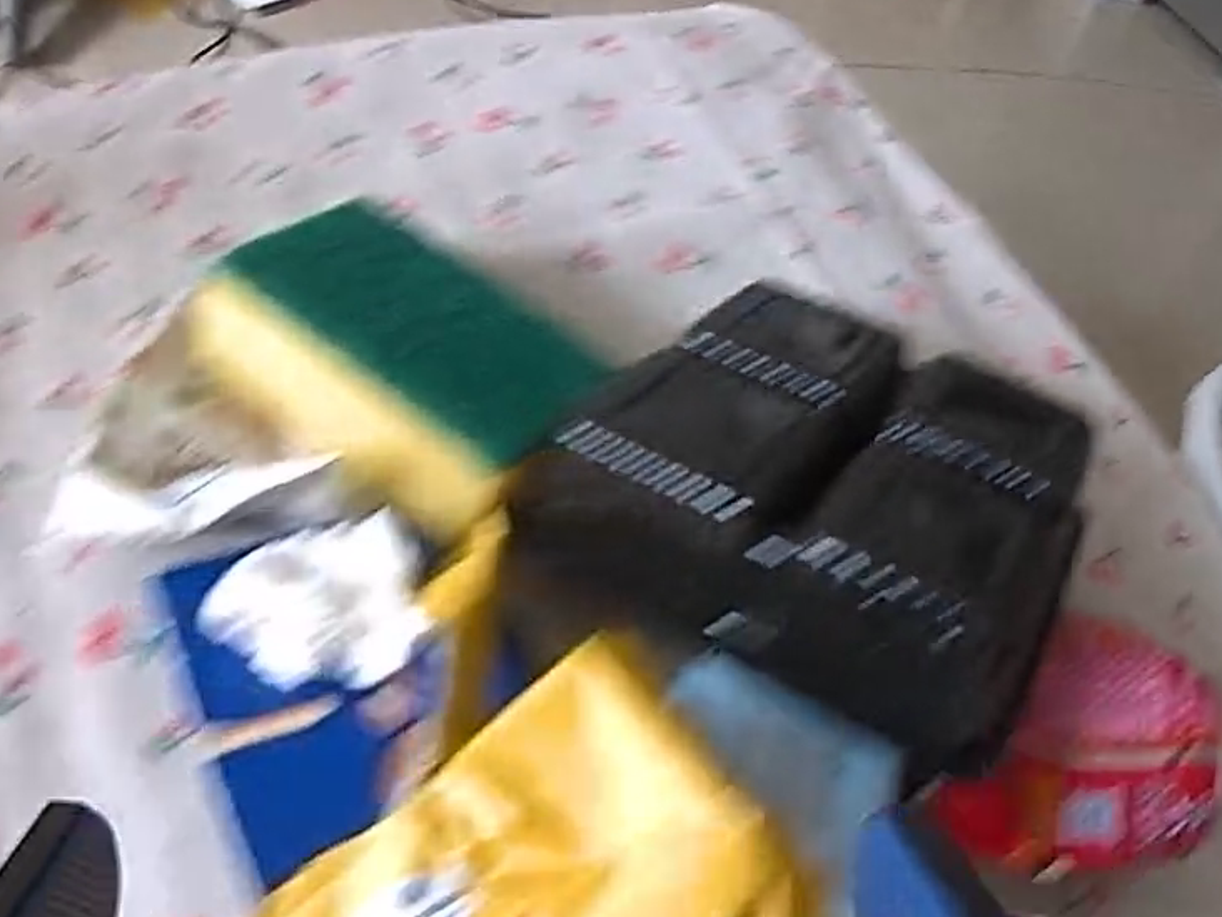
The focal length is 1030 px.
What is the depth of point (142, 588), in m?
0.235
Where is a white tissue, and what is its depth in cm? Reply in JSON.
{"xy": [306, 605], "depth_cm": 20.0}
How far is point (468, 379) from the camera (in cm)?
23.2
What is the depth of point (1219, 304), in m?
0.856
